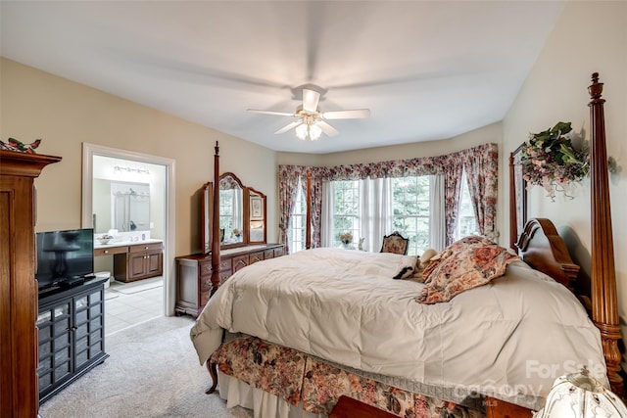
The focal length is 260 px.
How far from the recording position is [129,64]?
233 cm

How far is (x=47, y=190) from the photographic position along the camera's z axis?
2.52m

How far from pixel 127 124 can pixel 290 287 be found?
2909 mm

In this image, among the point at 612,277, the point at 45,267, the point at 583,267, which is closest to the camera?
the point at 612,277

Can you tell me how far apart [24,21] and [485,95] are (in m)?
4.05

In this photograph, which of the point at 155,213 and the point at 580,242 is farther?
the point at 155,213

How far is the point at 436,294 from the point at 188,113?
3570 mm

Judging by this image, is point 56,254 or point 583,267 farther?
point 56,254

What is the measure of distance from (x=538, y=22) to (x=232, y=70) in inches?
92.3

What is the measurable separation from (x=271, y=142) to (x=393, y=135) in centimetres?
221

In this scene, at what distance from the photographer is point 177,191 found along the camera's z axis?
3.74 m

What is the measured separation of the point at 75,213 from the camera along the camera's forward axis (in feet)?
8.91

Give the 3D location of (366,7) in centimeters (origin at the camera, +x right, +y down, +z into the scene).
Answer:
(33, -126, 164)

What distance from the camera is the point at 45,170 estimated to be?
2.47 metres

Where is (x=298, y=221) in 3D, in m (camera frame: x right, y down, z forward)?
(-0.34, 0.28, 5.86)

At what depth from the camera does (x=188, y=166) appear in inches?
152

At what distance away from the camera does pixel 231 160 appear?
457 centimetres

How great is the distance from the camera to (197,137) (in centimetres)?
398

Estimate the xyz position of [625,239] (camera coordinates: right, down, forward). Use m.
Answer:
(1.33, 0.13, 1.12)

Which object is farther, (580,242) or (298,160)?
(298,160)

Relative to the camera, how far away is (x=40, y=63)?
92.2 inches

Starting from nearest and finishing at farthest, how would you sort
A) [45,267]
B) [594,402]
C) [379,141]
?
[594,402]
[45,267]
[379,141]

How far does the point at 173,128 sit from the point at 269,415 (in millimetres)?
3549
